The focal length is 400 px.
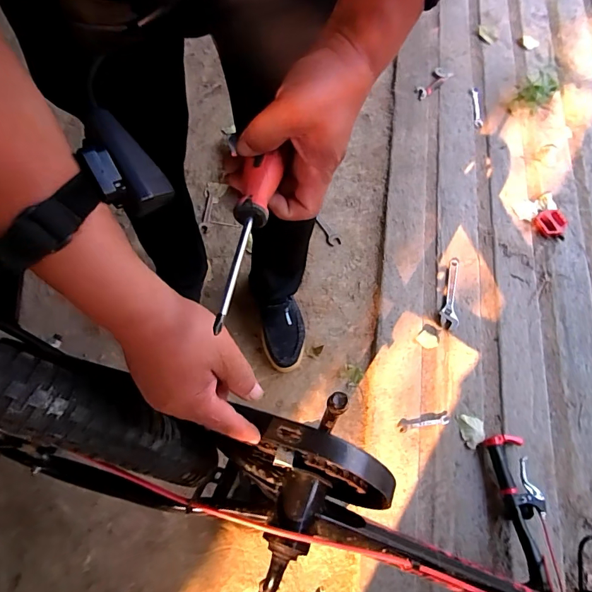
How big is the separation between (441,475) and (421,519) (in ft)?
0.321

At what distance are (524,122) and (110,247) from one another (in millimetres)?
1405

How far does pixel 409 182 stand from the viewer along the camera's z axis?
3.782ft

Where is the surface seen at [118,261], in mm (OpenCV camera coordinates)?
(-117, -23, 274)

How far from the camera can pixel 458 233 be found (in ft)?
3.562

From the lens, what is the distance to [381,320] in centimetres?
98.0

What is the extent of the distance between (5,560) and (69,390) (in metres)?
0.750

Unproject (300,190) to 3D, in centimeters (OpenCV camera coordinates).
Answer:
(0.4, -8.9, 34.1)

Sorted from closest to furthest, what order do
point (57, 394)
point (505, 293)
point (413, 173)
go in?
point (57, 394)
point (505, 293)
point (413, 173)

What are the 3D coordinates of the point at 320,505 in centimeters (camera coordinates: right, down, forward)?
(2.5, 20.6, 39.2)

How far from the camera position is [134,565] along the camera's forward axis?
0.805 meters

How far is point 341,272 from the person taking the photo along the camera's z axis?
106.2cm

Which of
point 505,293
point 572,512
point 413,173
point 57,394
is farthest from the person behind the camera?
point 413,173

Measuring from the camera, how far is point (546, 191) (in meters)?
1.152

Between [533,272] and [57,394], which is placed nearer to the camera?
[57,394]

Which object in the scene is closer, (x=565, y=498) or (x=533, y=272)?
(x=565, y=498)

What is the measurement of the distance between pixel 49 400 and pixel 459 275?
96.5cm

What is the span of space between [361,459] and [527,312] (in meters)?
0.832

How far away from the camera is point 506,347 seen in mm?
960

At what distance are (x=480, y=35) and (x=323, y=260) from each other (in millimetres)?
1065

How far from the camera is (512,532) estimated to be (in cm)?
78.0

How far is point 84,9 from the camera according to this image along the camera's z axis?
1.303 feet

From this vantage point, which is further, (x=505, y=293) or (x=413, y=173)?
(x=413, y=173)
